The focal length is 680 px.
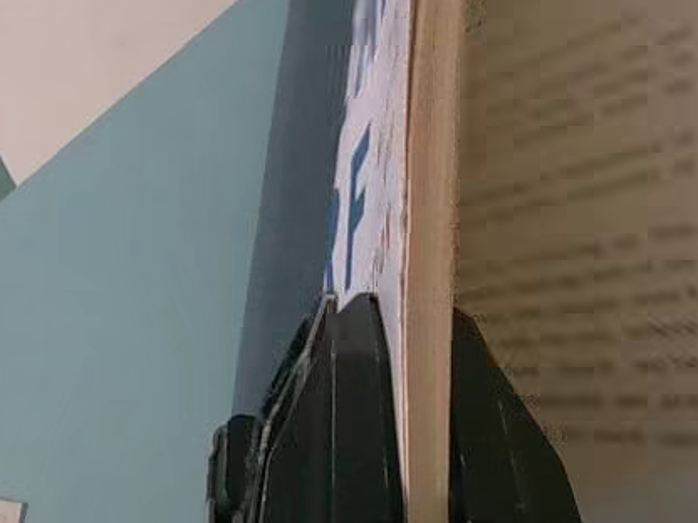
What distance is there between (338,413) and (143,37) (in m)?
0.863

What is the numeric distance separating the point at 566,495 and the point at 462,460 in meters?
0.011

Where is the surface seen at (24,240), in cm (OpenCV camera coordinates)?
(-39.5, -2.5, 82.0)

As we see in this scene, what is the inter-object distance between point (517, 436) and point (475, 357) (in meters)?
0.010

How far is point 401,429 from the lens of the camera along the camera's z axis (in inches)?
2.89

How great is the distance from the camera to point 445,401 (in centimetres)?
7.4

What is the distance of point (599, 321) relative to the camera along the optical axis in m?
0.142

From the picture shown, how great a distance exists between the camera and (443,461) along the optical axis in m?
0.072

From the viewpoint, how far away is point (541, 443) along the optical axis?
0.074m

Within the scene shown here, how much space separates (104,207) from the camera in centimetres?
81.9

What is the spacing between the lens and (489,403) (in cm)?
7.6

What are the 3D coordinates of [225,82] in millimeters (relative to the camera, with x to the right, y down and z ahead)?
(-150, -217, 822)

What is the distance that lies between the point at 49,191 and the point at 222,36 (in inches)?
11.28

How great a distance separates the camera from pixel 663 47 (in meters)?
0.150

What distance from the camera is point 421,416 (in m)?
0.073

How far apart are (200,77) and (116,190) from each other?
0.561 feet

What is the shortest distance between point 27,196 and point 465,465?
864mm

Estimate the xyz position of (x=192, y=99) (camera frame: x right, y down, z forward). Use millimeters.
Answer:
(-191, -197, 821)
